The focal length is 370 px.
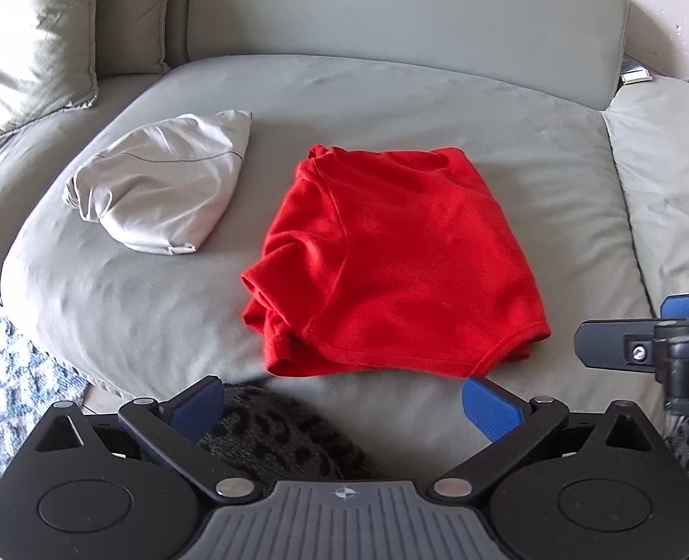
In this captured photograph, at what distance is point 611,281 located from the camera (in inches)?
12.25

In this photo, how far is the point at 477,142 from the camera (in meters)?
0.43

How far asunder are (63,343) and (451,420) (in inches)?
15.02

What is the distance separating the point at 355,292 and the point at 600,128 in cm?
52.2

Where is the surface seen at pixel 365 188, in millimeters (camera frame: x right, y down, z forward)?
(19, -85, 340)

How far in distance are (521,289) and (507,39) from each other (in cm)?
50.1

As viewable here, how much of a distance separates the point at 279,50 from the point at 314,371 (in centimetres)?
64.3

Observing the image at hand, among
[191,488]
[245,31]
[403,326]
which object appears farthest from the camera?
[245,31]

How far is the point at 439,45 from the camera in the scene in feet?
1.79

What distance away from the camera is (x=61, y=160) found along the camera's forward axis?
49.4 centimetres

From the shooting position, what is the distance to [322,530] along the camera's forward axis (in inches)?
1.91

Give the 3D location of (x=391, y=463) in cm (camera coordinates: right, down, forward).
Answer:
(3.4, 13.2, 24.4)

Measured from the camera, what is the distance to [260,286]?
26.7 centimetres

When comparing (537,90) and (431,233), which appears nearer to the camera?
(431,233)

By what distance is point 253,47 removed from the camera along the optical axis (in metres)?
0.63

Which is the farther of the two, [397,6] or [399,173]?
[397,6]

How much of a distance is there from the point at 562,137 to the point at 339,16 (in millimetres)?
442

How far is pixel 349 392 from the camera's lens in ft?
0.86

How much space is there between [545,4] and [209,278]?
678mm

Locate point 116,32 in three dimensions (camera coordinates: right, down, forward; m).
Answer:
(-0.483, -0.528, 0.543)

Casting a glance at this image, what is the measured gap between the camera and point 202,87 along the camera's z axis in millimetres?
532

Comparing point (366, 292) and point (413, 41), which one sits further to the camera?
point (413, 41)

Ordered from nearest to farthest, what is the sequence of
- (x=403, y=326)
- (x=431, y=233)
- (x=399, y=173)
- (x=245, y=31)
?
(x=403, y=326)
(x=431, y=233)
(x=399, y=173)
(x=245, y=31)
